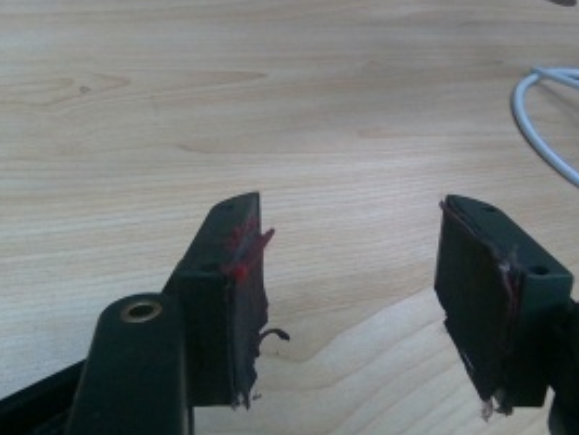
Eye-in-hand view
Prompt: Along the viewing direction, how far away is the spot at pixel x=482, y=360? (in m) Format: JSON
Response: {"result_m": 0.084}

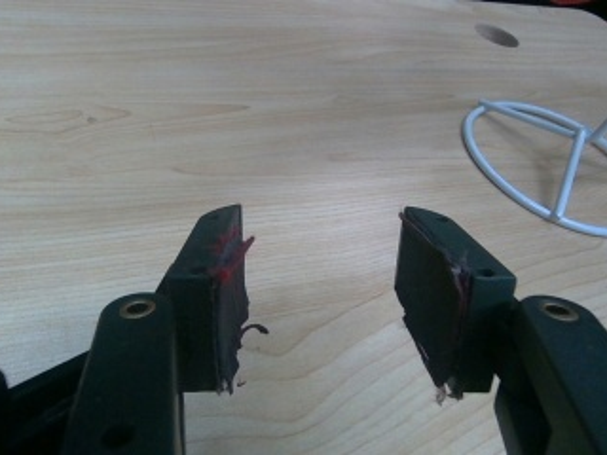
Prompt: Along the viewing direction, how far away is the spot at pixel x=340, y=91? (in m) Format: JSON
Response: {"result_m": 0.302}

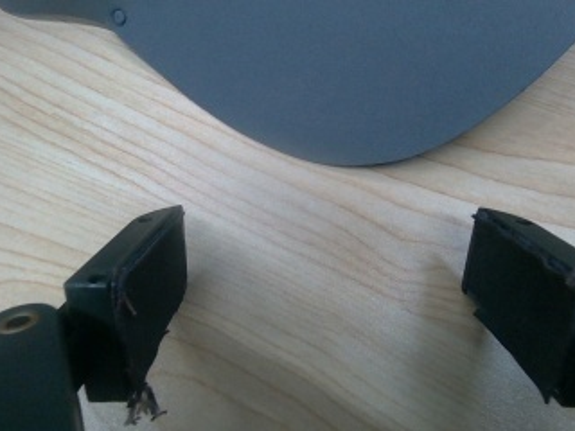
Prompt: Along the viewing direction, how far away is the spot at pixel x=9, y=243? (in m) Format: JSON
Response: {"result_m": 0.111}

